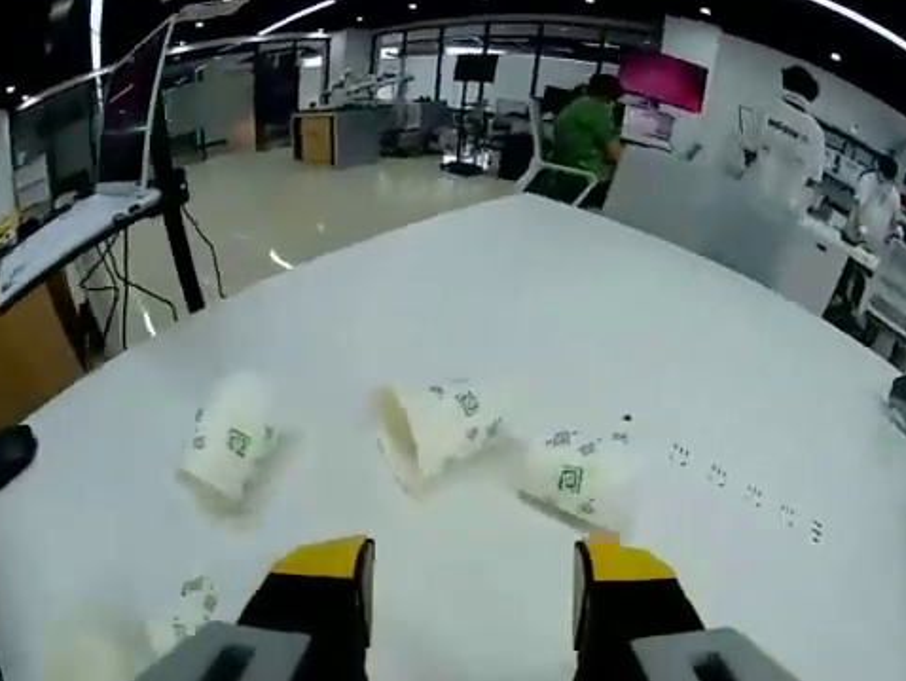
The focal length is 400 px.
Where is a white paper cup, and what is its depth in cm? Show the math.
Pixel: (436, 425)
Edge pixels: (438, 384), (446, 469)
Apparent size = sqrt((446 - 438)**2 + (469 - 384)**2) = 85 px
Physical size ~ 5.6 cm
Distance from the camera = focal length * physical size / apparent size = 400 * 5.6 / 85 = 26.4 cm
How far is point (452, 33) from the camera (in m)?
4.37
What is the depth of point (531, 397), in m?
0.36
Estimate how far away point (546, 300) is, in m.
0.51
